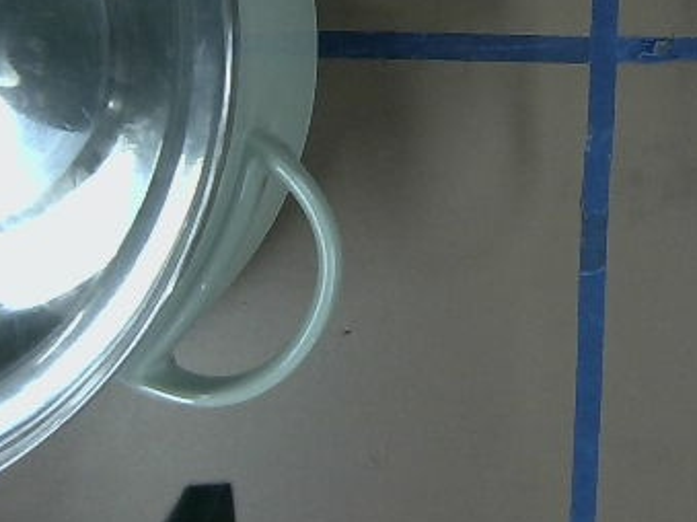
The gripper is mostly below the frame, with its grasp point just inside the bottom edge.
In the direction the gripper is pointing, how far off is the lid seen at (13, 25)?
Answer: The lid seen at (13, 25): 15.4cm.
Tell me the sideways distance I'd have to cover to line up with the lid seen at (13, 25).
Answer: It comes to 15.2cm left.
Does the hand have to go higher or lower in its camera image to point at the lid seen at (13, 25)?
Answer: Up, in its own frame.
